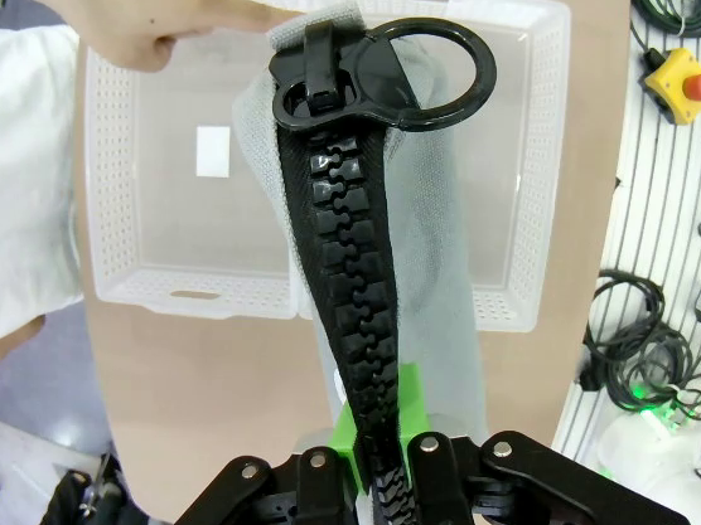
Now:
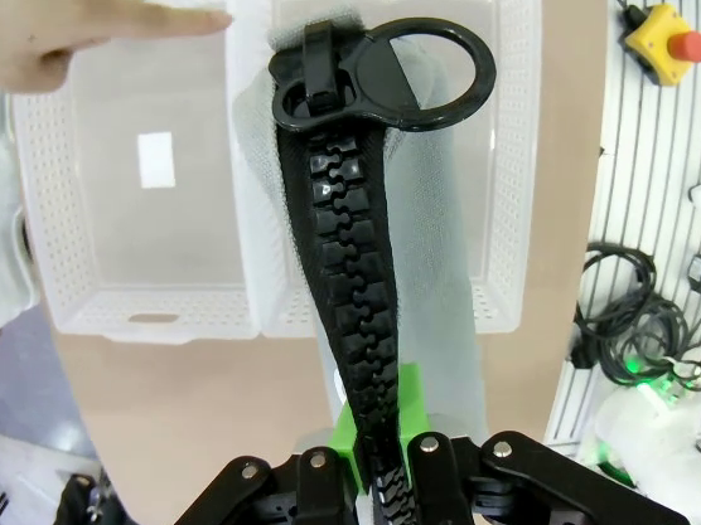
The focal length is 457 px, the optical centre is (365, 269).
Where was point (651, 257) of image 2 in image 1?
[660, 287]
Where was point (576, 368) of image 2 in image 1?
[584, 390]
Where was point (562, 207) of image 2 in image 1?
[579, 226]
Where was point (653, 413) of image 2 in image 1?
[655, 438]
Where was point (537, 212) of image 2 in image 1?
[556, 229]
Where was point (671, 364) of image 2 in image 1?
[675, 391]
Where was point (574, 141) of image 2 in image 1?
[593, 167]
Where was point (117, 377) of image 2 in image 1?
[146, 354]
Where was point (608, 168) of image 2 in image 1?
[623, 199]
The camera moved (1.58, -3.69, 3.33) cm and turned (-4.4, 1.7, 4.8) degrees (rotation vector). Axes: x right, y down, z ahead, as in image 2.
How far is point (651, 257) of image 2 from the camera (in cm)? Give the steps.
Match in image 1: (660, 287)
Lens distortion: too large to triangulate
Depth by eye ~ 55.4 cm
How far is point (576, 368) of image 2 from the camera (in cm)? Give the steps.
Match in image 1: (584, 390)
Lens distortion: too large to triangulate
Depth by eye ~ 59.2 cm
